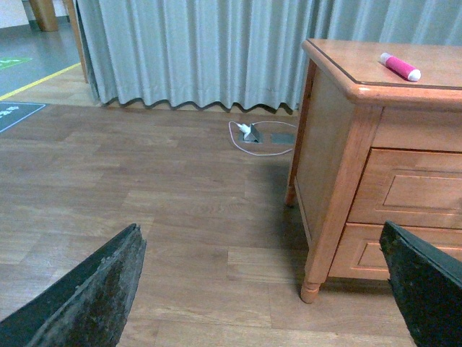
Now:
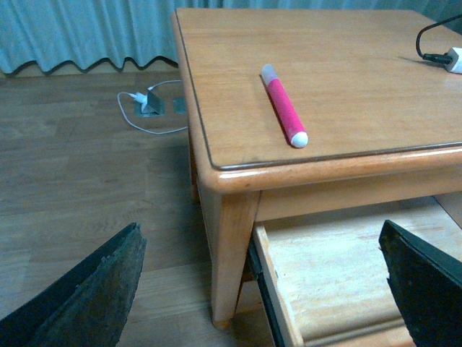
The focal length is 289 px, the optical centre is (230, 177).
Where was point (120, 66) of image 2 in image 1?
[229, 107]
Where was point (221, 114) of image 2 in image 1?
[355, 69]
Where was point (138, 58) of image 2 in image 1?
[244, 102]
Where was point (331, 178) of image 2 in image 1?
[437, 100]
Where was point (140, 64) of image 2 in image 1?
[245, 107]
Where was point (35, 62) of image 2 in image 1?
[168, 99]
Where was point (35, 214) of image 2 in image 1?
[159, 193]
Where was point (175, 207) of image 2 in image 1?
[269, 206]
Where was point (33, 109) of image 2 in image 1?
[163, 128]
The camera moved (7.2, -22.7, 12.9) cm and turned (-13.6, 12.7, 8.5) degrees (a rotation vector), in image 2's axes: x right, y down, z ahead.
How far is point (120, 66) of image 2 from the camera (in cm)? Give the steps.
In image 1: (229, 107)
Lens distortion: small
With the camera's turn undone = (229, 107) rotated by (13.6, -12.7, -8.5) degrees = (143, 31)
Parallax in y = 31 − 66 = -35 px
Pixels from centre = 31 − 177 = -146 px
Depth = (focal length × move down − pixels from centre × move ahead) / parallax = (289 × (-22.7) − (-146) × 12.9) / (-35) = (-6560.3 − (-1883.4)) / (-35) = -4676.9 / (-35) = 133.6 cm
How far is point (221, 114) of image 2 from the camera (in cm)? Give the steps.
In image 1: (355, 69)
Lens distortion: small
With the camera's turn undone = (355, 69) rotated by (13.6, -12.7, -8.5) degrees = (272, -22)
Parallax in y = -22 − 114 = -136 px
Pixels from centre = -22 − 177 = -199 px
Depth = (focal length × move down − pixels from centre × move ahead) / parallax = (289 × (-22.7) − (-199) × 12.9) / (-136) = (-6560.3 − (-2567.1)) / (-136) = -3993.2 / (-136) = 29.4 cm
